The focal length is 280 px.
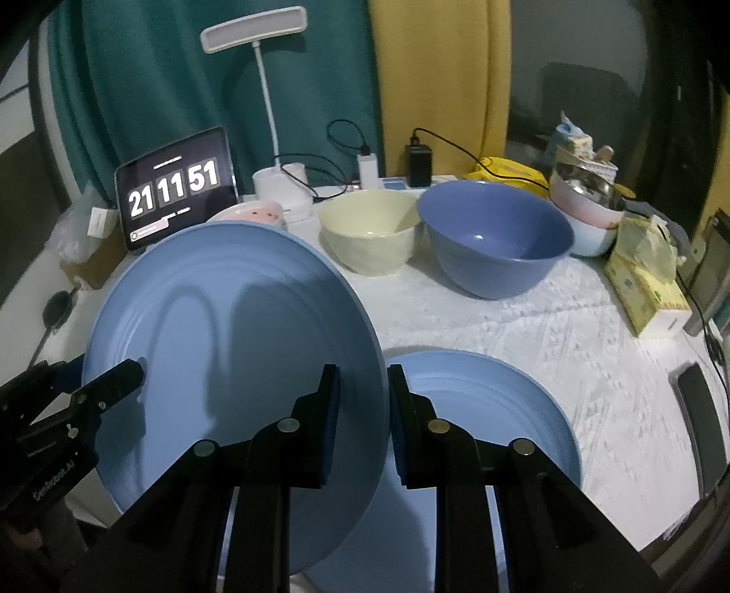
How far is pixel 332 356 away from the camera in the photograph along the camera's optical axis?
0.13m

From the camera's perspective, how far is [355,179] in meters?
0.49

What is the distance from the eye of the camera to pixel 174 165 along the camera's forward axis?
0.38 m

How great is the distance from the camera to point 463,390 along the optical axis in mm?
190

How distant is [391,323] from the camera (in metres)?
0.26

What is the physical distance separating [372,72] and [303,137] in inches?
6.54

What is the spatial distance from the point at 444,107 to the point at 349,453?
0.47m

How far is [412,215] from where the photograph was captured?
324mm

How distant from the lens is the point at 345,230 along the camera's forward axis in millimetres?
340

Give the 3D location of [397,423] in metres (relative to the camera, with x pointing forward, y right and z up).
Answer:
(0.087, 0.012, -0.042)

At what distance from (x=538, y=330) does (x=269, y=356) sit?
24.1cm

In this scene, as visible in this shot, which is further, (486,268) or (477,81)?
(477,81)

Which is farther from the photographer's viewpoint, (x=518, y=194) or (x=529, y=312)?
(x=518, y=194)

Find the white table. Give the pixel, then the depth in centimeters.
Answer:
(525, 319), 24.7 centimeters

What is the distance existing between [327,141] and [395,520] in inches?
20.14

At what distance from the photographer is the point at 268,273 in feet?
0.48

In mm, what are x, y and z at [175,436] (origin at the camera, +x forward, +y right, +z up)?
(121, -107, -80)
